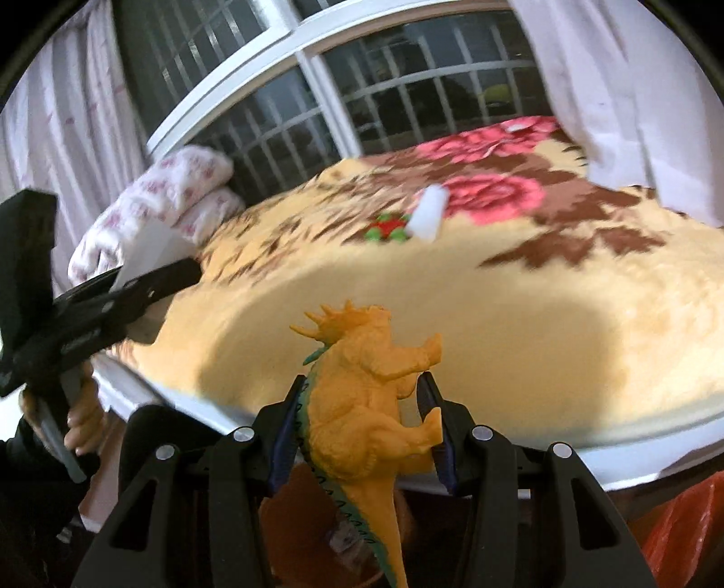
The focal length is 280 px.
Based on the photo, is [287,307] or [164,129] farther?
[164,129]

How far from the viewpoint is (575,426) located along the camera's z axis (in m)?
0.108

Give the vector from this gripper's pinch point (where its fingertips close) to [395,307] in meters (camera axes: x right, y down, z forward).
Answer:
(0.022, -0.041, 0.086)

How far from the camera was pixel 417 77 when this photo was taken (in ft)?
1.881

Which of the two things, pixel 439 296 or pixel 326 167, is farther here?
pixel 326 167

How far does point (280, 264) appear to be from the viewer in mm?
425

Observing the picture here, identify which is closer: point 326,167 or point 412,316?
point 412,316

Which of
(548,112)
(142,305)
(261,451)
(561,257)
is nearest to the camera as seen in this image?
(261,451)

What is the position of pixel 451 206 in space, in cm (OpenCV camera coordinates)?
(12.5, -15.5, 36.7)

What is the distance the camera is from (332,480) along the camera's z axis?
7.5 cm

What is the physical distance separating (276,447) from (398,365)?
0.151ft

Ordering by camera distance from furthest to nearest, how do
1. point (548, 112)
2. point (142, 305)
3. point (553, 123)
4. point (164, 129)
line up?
point (164, 129) → point (548, 112) → point (553, 123) → point (142, 305)

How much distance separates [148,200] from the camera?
0.541 m

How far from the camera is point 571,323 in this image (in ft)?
0.442

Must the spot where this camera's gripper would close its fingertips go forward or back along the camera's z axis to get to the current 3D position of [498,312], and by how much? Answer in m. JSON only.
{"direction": "forward", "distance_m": 0.037}

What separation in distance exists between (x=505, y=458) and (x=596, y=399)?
0.317 ft

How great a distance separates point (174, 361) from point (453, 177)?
0.528m

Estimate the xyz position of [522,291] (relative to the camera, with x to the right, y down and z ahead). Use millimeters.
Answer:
(110, -15, 172)

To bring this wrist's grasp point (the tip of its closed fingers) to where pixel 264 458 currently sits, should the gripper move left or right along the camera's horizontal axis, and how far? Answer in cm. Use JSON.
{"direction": "left", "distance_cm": 3.0}

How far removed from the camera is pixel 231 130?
826 mm

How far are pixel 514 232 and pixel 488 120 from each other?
614 mm

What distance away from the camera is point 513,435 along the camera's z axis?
127 mm

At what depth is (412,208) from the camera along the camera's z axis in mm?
397

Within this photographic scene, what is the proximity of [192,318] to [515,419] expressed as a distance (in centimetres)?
41.6

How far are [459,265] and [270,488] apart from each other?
0.224m

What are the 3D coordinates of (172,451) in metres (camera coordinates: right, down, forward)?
(-0.057, 0.041, 0.061)

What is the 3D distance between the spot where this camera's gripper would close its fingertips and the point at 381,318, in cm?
4.0
